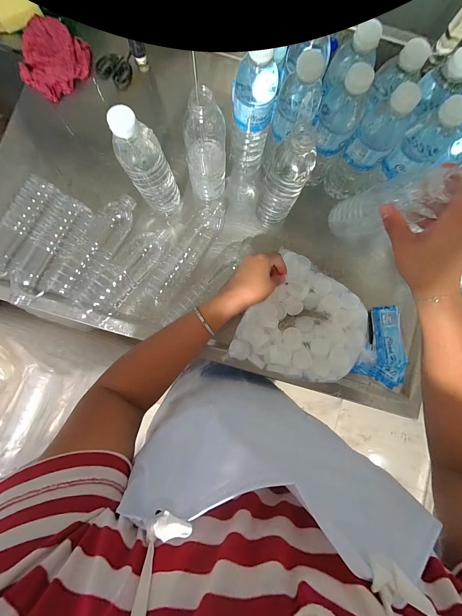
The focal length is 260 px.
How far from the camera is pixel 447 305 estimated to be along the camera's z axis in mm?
287

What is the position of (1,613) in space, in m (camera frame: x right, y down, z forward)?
(-0.106, 0.141, 0.119)

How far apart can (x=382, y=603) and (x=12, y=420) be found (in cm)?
59.6

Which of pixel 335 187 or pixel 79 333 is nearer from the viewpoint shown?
pixel 335 187

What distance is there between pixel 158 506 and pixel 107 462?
7.4cm

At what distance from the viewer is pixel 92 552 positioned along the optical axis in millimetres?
144

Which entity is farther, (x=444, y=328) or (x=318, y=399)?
(x=318, y=399)

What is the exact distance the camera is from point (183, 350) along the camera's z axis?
359mm

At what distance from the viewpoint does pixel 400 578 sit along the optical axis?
0.154m

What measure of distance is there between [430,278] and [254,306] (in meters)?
0.248

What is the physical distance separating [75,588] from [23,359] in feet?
1.638

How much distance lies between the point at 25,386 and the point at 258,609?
55.7cm

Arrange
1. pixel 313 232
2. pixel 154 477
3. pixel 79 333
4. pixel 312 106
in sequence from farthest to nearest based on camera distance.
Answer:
pixel 79 333, pixel 313 232, pixel 312 106, pixel 154 477

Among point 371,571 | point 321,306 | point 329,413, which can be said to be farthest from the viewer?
point 329,413

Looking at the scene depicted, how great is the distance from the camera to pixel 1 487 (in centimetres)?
18.9

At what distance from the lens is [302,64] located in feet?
1.012

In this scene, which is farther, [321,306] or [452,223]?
[321,306]

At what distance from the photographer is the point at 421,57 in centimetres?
31.8

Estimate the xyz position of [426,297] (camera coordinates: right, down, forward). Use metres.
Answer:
(0.222, -0.011, 0.293)

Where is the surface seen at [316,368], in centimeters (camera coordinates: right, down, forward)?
(14.4, 10.2, 43.6)

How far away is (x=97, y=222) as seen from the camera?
1.559 feet

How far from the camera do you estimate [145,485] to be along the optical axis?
0.193 metres
